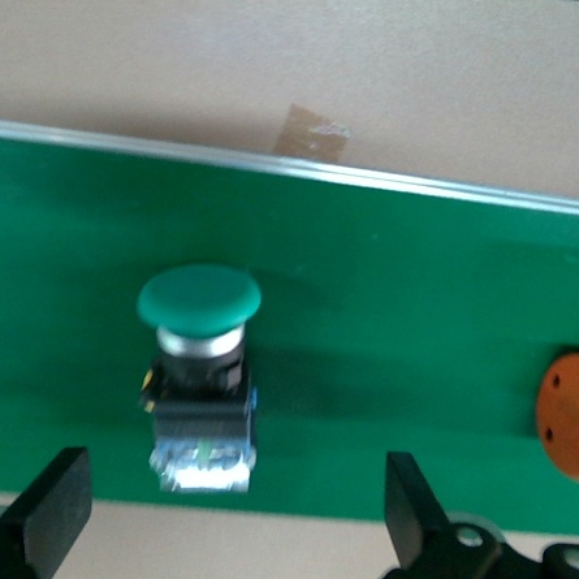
Suppose the arm on whichever side of the frame is closer handles the green tray at column 423, row 298. Is that the right-side arm?
yes
Would it be wrong to say the green-capped button at column 201, row 301 is in the left half of the picture?
no
Scanning sideways across the image, starting from which edge, left or right, would the green tray at column 423, row 298 turn up later?
left
